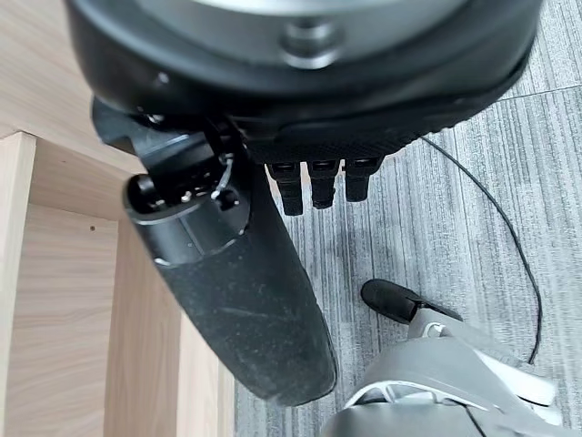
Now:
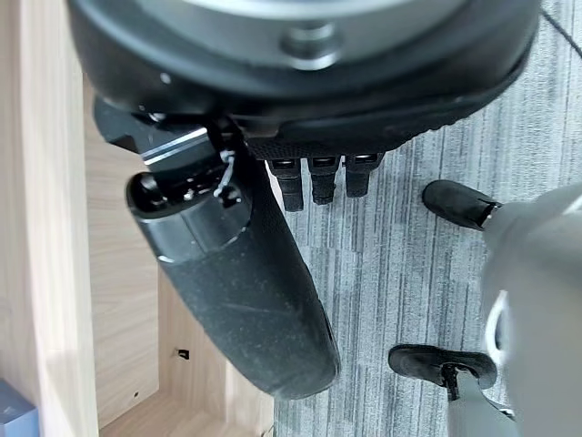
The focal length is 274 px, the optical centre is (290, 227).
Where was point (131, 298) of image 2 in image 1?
[68, 424]
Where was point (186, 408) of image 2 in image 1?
out of view
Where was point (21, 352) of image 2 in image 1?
out of view
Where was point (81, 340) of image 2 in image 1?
out of view
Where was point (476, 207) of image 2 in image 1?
[405, 306]
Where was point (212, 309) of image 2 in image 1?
on the gripper
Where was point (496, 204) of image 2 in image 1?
[421, 303]
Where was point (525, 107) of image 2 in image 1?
[431, 217]
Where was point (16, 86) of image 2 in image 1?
out of view
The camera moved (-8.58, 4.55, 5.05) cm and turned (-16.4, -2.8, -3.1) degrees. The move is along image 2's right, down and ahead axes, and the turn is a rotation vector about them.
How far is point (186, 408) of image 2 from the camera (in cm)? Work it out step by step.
Same point in image 1: out of view, so can't triangulate
Estimated depth: about 69.5 cm
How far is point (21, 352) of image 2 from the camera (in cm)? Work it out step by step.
Same point in image 1: out of view, so can't triangulate
Estimated depth: about 29.9 cm
